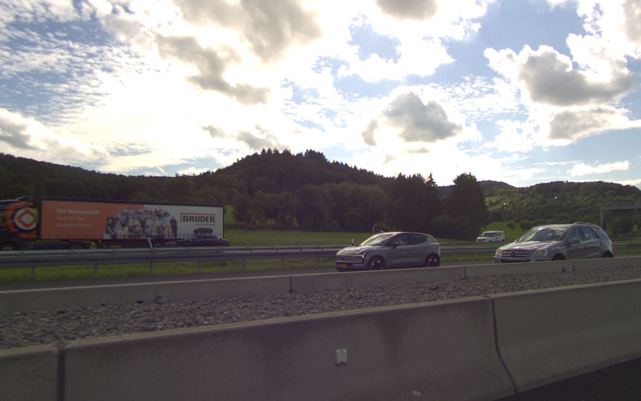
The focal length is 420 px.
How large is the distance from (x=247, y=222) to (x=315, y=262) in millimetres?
54142

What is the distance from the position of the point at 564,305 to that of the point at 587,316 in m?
0.43

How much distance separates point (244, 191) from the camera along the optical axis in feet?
258

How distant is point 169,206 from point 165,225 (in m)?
1.58

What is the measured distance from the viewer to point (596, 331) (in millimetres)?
4734

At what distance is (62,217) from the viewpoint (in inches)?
1136

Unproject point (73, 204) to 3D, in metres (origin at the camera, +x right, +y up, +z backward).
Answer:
(-17.72, -0.30, -29.36)

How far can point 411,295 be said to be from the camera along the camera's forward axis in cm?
511

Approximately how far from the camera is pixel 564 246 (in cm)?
1360

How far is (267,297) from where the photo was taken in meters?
4.94

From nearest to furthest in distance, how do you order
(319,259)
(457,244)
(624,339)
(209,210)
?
(624,339)
(457,244)
(319,259)
(209,210)

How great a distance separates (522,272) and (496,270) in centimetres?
44

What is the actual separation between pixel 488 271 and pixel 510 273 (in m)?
0.37

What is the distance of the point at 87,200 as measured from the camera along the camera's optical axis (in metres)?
29.9

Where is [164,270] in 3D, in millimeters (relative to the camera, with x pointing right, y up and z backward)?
(-6404, -2770, -16777)

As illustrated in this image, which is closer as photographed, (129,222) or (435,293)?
(435,293)

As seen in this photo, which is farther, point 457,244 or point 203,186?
point 203,186

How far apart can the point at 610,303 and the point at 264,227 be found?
230 ft

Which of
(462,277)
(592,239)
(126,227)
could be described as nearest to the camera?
(462,277)

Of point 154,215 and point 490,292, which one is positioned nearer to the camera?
point 490,292

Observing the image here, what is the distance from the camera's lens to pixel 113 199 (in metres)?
31.1

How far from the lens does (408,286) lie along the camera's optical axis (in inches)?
230

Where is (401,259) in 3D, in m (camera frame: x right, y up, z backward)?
(2.88, -2.00, -14.88)
